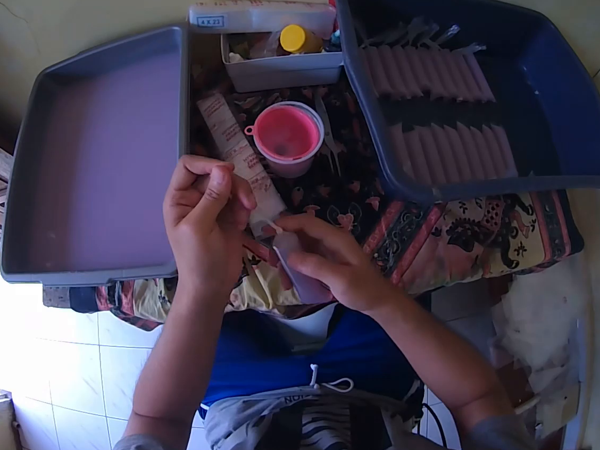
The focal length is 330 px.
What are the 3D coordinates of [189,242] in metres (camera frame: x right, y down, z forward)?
(-0.087, 0.014, 0.248)

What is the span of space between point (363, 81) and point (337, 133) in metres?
0.14

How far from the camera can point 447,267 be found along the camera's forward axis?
44.6cm

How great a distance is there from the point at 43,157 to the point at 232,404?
0.50 meters

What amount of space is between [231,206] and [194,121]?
0.28 metres

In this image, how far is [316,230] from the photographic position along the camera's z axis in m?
0.31

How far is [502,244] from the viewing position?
0.46 m

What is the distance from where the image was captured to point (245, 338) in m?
0.63

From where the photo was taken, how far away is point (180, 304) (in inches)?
10.87

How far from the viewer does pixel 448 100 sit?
0.51 metres

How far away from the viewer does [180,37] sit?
40.4 centimetres

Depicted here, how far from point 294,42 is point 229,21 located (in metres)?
0.11

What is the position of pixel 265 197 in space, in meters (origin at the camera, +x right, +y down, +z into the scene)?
(-0.048, -0.039, 0.454)

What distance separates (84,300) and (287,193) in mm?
360

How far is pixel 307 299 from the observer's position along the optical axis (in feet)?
1.20

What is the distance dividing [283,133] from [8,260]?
432mm

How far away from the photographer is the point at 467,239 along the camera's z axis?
1.499ft

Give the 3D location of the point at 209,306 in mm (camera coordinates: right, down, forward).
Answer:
(-81, 74, 282)
